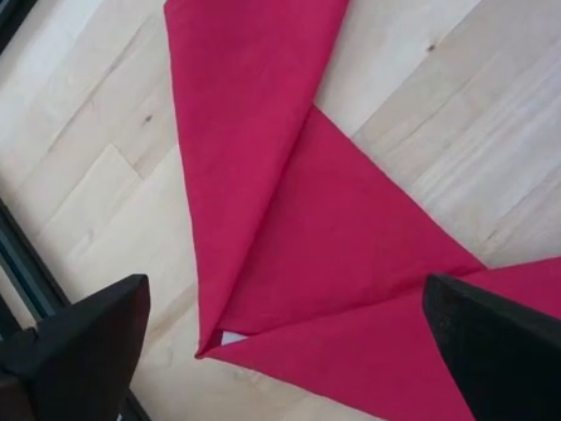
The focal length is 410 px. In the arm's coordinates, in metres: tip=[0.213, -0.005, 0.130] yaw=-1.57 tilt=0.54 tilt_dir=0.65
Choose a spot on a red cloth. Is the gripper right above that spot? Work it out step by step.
Red cloth: pixel (320, 246)
Where the gripper would land: (351, 273)
Offset right in the picture ≈ -0.018 m
Offset up in the picture ≈ 0.017 m
Picture right, in the arm's axes = (cos(yaw), sin(yaw)) = (cos(-1.57), sin(-1.57)) = (0.001, -1.000)
Picture up, in the arm's axes = (-sin(yaw), cos(yaw)) = (1.000, 0.001)
Move = offset right × picture right + offset up × picture up = -0.018 × (0.001, -1.000) + 0.017 × (1.000, 0.001) = (0.017, 0.018) m
Target = tip + move = (0.213, -0.005) + (0.017, 0.018) = (0.230, 0.013) m
Distance to move = √(0.017² + 0.018²) = 0.025 m
Lined up (within 0.02 m)? 0.025 ≥ 0.02, so no
